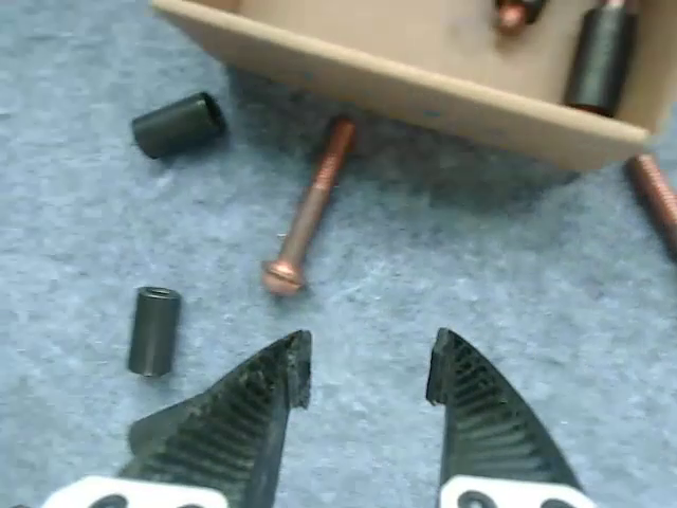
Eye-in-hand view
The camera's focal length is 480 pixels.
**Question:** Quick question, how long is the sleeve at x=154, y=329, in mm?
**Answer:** Around 36 mm long.

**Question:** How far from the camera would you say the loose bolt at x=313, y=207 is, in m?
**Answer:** It's about 0.188 m away.

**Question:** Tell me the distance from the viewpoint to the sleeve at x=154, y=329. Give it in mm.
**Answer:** The camera is 195 mm from the sleeve at x=154, y=329.

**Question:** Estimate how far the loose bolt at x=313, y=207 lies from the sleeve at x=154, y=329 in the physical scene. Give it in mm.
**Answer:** Straight line: 82 mm.

